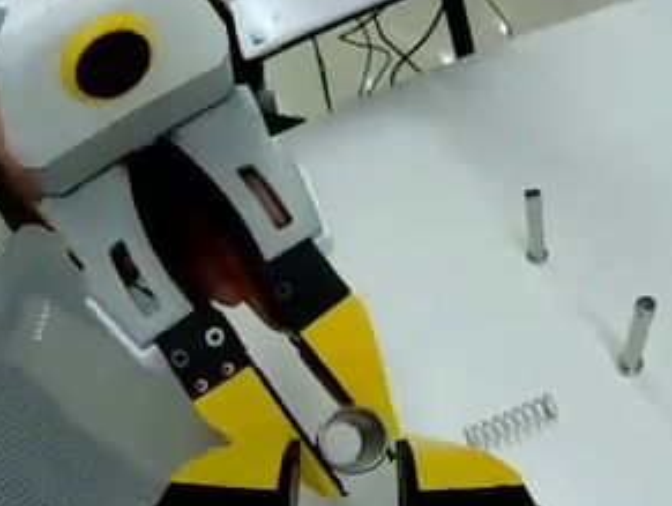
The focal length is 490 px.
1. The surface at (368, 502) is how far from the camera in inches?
Somewhere near 9.7in.
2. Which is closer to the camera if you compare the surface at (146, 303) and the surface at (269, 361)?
The surface at (146, 303) is the nearer one.
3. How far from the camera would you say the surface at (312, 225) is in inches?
It's 6.0in away.
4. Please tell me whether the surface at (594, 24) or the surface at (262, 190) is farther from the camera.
Looks like the surface at (594, 24).
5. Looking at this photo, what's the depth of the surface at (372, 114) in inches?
22.7in from the camera.
